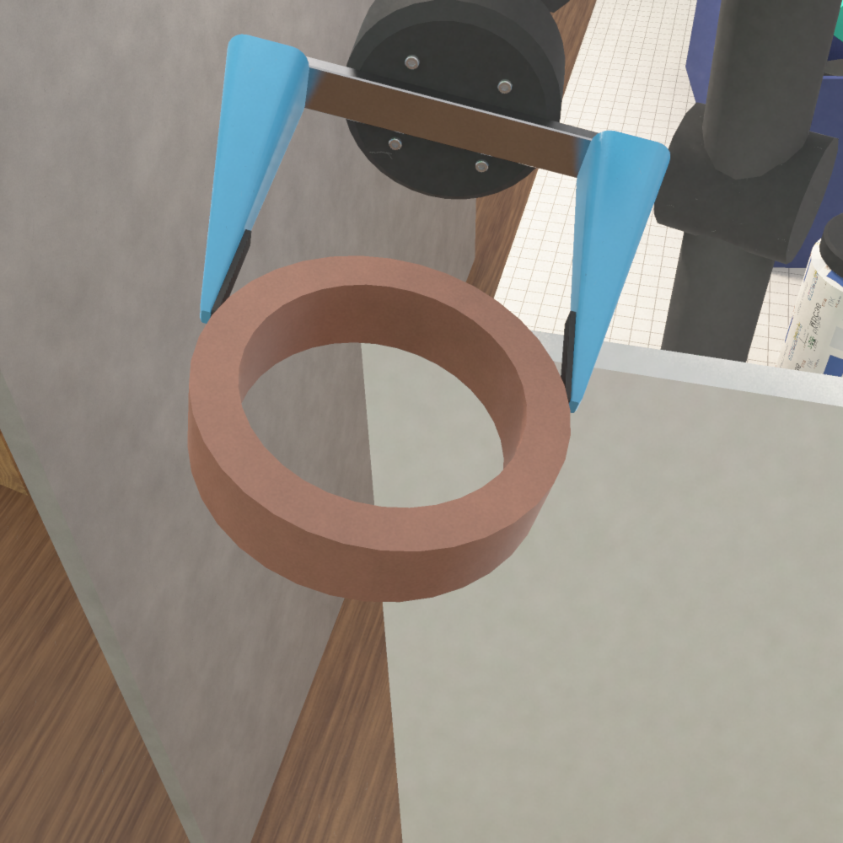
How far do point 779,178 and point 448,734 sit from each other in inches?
18.10

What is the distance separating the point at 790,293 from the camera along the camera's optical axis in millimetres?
820

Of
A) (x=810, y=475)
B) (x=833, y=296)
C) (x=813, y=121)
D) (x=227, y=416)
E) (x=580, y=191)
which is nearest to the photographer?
(x=227, y=416)

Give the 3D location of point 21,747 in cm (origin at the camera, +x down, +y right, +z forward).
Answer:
(43.5, -53.4, 131.8)

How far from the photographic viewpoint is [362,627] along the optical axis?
4.723ft

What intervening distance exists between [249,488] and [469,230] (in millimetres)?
1780

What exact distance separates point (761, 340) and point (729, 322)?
18.1 centimetres

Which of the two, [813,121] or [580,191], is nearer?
[580,191]

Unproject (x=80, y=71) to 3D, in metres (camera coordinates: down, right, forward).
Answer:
(-0.215, -0.209, 0.604)

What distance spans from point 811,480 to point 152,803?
3.460ft

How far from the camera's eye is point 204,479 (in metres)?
0.245

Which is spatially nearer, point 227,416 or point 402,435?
point 227,416

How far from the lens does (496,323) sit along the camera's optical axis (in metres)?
0.280

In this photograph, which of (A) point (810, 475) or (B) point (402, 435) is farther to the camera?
(B) point (402, 435)

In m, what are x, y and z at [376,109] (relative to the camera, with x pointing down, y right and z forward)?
(-0.114, -0.016, 0.359)

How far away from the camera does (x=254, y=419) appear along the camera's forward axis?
989mm

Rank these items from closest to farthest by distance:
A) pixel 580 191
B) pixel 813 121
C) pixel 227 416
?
pixel 227 416, pixel 580 191, pixel 813 121

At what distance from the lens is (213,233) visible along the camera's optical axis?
0.953 feet

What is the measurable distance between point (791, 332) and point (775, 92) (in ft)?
0.764

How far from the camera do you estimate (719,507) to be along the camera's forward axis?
0.502m

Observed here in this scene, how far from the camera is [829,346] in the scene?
658mm

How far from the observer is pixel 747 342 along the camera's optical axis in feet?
2.084

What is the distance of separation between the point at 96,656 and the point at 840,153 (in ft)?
3.801
